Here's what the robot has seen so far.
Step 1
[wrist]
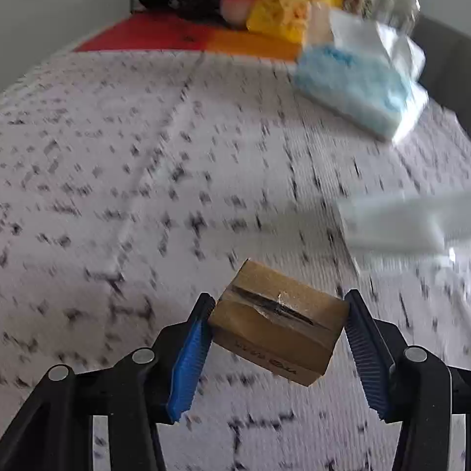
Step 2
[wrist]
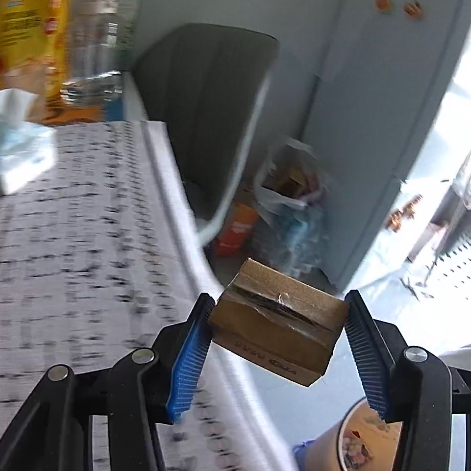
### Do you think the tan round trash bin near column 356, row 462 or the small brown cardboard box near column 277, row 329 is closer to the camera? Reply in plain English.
The small brown cardboard box, I think.

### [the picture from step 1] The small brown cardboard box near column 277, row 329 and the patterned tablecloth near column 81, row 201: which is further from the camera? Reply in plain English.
The patterned tablecloth, by depth.

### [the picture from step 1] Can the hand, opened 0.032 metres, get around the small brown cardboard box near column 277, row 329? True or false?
False.

